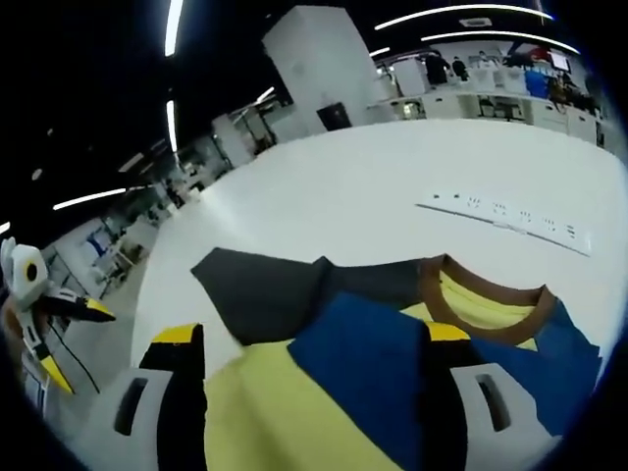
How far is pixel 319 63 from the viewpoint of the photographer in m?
2.056

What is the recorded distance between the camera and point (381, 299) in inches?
7.29

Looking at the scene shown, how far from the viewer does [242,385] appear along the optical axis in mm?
160

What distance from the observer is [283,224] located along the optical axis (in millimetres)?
408

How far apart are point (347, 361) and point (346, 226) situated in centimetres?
20.5

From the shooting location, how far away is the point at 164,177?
417.3cm

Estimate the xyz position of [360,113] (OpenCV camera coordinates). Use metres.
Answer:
(0.680, -1.655, 2.412)

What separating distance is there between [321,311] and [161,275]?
1.781 ft

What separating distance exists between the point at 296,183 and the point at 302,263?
344 mm

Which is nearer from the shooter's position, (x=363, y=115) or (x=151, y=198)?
(x=363, y=115)

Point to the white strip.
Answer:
(505, 218)

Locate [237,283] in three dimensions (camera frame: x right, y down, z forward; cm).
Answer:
(-11.5, 7.6, 30.9)

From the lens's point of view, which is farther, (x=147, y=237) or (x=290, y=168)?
(x=147, y=237)

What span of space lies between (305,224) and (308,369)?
0.838 feet

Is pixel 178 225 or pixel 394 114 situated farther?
pixel 394 114

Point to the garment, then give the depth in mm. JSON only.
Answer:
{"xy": [322, 395], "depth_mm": 131}

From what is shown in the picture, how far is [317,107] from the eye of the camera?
2619mm

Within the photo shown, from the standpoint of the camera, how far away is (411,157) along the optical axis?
417 millimetres

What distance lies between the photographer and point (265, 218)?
469mm

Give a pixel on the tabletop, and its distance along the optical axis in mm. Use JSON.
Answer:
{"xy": [373, 186], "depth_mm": 378}
